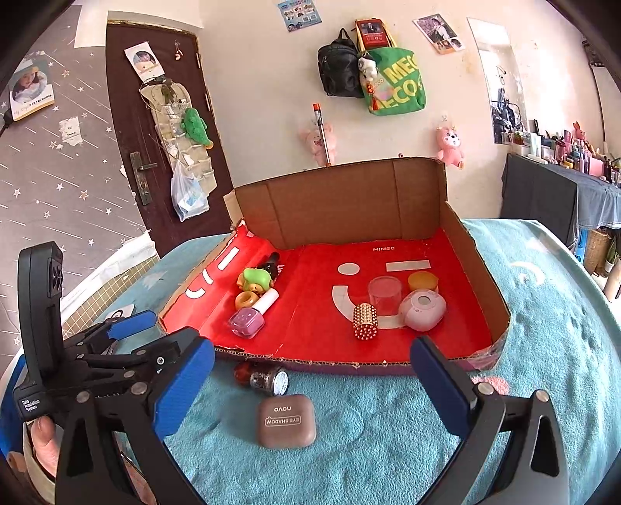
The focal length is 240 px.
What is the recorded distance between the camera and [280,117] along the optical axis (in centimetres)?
119.9

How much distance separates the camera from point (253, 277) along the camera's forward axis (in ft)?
1.041

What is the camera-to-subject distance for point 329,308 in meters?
0.283

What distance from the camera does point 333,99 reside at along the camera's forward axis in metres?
1.081

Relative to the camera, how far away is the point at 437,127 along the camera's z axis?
102.9 cm

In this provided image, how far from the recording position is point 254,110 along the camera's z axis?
3.945 ft

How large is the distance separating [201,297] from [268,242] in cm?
17.3

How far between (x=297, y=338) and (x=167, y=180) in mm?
1129

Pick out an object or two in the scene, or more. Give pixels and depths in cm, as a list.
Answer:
- teal blanket [388, 447]: 13.7 cm
- cardboard tray [474, 255]: 19.8 cm

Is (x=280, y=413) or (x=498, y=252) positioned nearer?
(x=280, y=413)

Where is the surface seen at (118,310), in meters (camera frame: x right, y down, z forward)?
(-0.403, 0.086, 0.371)

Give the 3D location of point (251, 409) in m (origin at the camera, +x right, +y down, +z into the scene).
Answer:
(-0.056, 0.131, 0.191)

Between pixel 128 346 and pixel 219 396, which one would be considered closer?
pixel 219 396

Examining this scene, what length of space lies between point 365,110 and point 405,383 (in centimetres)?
135.1

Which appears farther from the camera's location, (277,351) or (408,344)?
(277,351)

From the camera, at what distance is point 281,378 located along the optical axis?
20.1cm

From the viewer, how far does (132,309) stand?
370 millimetres

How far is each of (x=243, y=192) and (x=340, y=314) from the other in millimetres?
281
